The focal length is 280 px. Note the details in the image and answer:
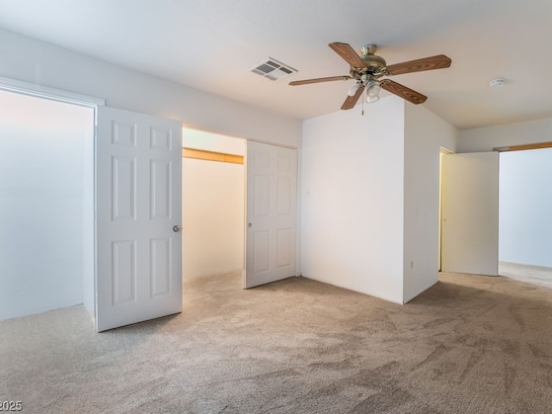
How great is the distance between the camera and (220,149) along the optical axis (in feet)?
16.2

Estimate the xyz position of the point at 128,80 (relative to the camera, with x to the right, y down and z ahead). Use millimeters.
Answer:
(-1513, -1302, 2939)

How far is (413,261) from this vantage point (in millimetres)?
3657

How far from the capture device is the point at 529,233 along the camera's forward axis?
5.48 metres

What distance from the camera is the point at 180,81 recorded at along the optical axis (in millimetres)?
3222

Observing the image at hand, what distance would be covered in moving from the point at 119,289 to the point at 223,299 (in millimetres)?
1234

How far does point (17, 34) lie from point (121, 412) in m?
2.96

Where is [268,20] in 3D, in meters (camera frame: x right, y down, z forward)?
(-0.06, -1.37, 2.06)

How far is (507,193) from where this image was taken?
578 cm

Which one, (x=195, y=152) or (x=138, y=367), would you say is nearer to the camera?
(x=138, y=367)

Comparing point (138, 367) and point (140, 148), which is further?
point (140, 148)

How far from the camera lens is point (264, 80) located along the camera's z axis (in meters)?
3.12

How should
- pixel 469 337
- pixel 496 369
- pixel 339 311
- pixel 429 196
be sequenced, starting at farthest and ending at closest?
pixel 429 196 → pixel 339 311 → pixel 469 337 → pixel 496 369

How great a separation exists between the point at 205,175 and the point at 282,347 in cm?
322

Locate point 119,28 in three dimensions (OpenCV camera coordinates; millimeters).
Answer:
(-1215, -1394, 2229)

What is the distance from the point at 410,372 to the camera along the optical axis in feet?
6.78

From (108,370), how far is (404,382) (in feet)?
7.06

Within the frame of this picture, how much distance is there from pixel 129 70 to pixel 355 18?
7.46 ft

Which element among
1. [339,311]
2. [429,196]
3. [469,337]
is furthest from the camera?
[429,196]

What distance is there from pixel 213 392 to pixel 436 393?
1474mm

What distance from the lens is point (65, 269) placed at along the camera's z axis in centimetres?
336

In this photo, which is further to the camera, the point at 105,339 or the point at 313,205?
the point at 313,205

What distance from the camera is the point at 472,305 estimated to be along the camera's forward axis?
3353 millimetres
